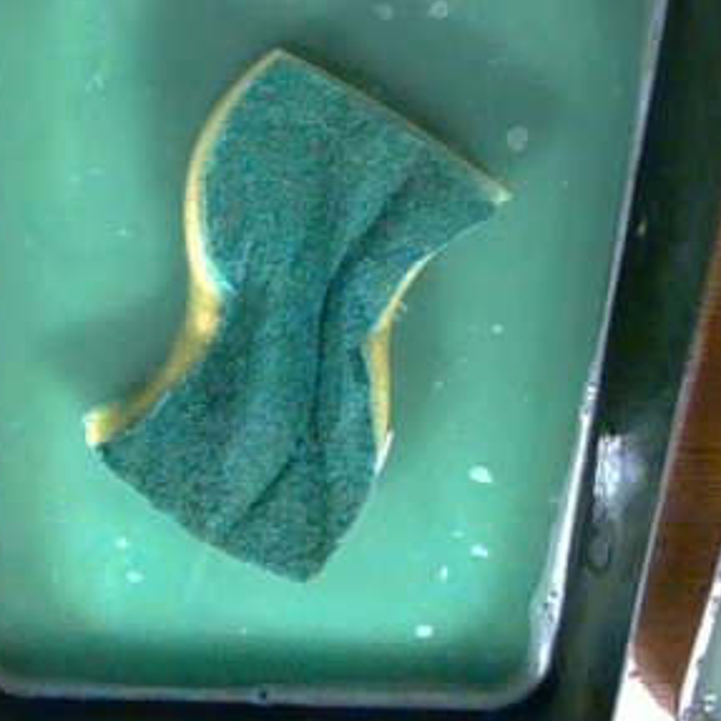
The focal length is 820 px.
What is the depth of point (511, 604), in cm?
24.9
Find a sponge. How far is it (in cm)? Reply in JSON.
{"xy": [280, 317], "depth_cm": 20.3}
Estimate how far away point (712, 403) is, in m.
0.241
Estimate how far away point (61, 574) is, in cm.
23.7
